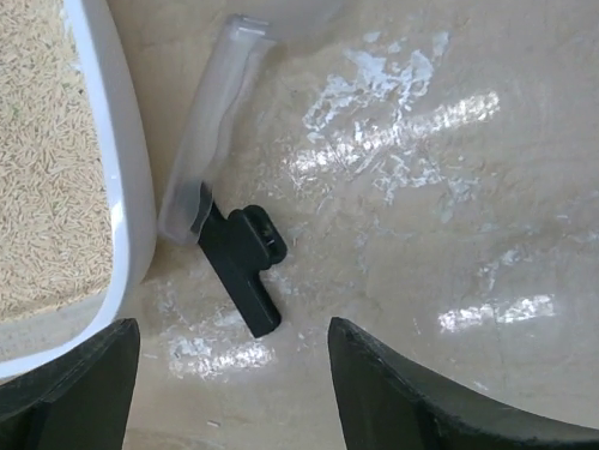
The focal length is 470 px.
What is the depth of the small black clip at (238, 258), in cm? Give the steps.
Actual size: about 4.3 cm
Opposite edges: (216, 271), (279, 234)
Apparent size = sqrt((279 - 216)^2 + (271 - 234)^2) = 73 px
Depth = focal length * actual size / apparent size = 470 * 4.3 / 73 = 27.7 cm
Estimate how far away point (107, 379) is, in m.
0.12
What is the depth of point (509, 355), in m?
0.24
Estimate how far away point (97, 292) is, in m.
0.31
